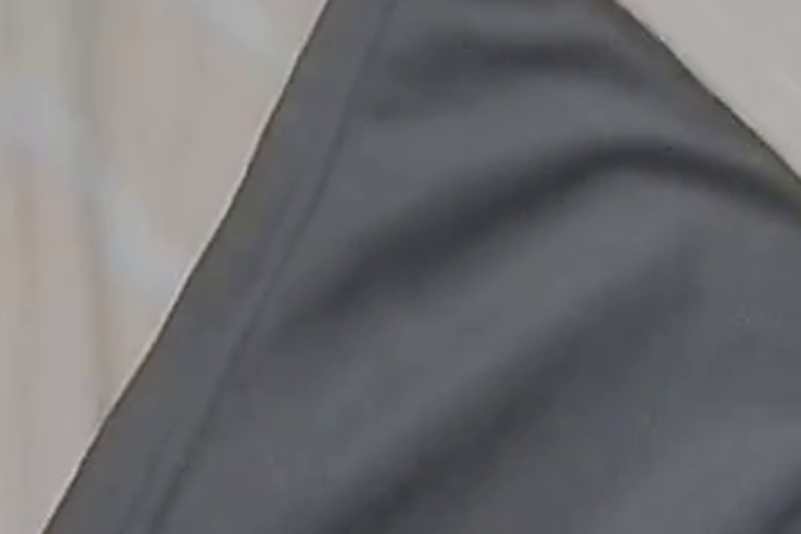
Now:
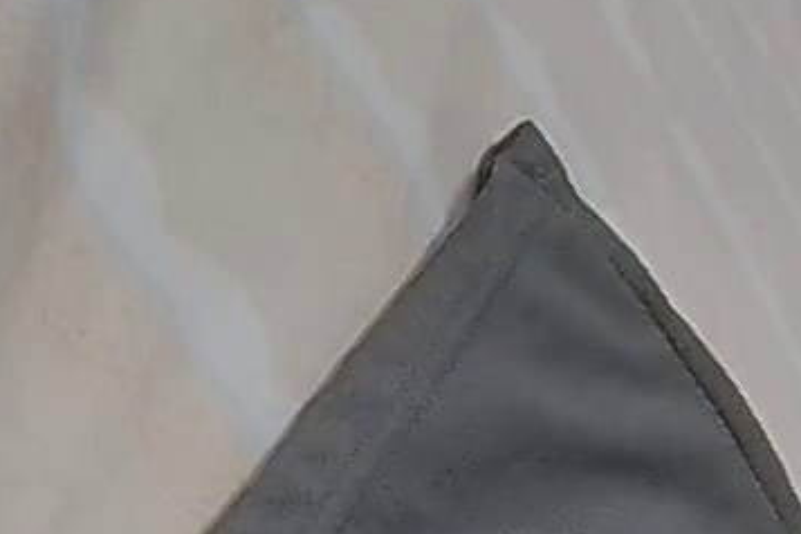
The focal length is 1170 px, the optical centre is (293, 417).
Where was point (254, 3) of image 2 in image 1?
out of view
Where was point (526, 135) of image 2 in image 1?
out of view
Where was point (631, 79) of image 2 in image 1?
out of view
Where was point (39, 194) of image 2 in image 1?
out of view
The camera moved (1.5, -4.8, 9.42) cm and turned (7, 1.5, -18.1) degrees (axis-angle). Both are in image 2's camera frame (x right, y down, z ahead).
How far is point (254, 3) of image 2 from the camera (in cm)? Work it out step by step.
Match in image 1: out of view, so can't triangulate
Depth ≈ 21.4 cm
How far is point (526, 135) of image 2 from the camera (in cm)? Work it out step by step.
Match in image 1: out of view, so can't triangulate
Depth ≈ 26.3 cm
